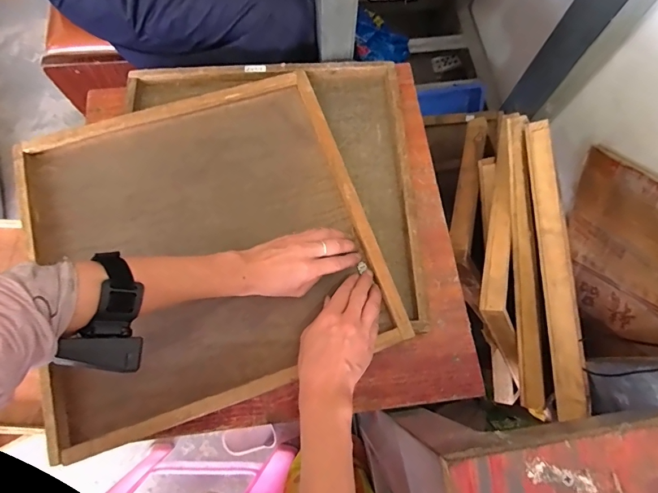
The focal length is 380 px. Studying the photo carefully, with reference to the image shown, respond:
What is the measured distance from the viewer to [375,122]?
0.569 m

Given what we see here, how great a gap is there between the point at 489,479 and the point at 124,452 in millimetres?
923

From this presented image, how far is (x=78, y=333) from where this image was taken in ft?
1.159

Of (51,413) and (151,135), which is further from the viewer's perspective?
(151,135)

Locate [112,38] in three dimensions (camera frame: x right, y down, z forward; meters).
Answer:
(-0.378, -0.363, 0.666)

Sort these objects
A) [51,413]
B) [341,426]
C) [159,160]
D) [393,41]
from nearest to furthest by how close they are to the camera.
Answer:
[341,426] < [51,413] < [159,160] < [393,41]

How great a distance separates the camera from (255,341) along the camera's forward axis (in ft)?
1.458

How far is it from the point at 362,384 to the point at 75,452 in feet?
1.020

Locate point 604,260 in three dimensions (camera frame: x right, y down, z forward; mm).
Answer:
(531, 27, 737)

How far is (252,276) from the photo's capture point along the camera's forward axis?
0.425m

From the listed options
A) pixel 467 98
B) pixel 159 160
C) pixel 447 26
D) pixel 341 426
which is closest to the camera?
pixel 341 426

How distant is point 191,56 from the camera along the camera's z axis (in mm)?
656

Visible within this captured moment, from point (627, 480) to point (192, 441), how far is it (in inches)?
35.23

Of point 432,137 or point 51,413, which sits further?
point 432,137

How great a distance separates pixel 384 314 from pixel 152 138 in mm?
391

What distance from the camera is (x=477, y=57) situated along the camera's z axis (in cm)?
106.2

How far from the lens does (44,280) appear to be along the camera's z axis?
1.048 ft

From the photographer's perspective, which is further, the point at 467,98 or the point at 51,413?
the point at 467,98

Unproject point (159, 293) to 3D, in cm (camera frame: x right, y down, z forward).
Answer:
(-17.0, 4.7, 38.3)

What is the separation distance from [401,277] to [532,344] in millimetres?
189

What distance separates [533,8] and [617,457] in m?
0.972

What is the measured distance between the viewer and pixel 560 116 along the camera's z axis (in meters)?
0.840

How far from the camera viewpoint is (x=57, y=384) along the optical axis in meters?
0.409
